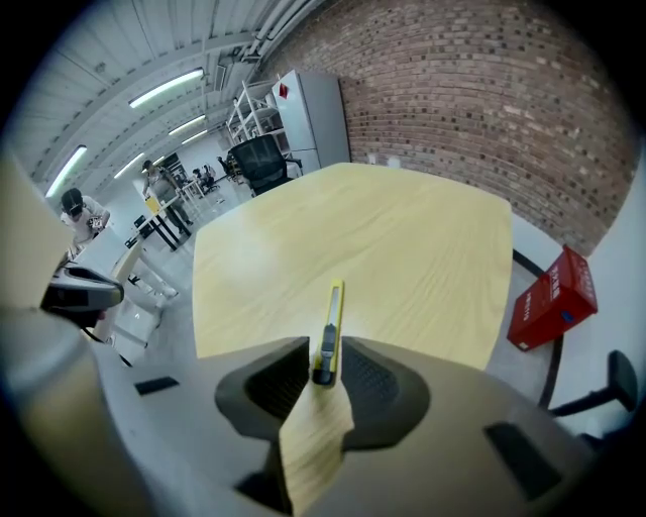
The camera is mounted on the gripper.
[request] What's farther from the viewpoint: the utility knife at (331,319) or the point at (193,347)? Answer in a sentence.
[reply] Of the utility knife at (331,319) and the point at (193,347), the one with the larger depth is the point at (193,347).
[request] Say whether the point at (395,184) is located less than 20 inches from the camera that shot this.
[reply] yes
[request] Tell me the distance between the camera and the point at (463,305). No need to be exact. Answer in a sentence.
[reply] As far as I can tell, the point at (463,305) is 5 inches from the camera.
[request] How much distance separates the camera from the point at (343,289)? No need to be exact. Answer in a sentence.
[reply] The point at (343,289) has a depth from the camera of 6 inches.
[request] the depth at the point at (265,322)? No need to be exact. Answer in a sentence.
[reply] In this image, the depth of the point at (265,322) is roughly 6 inches.
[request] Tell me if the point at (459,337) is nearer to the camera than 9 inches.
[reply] yes
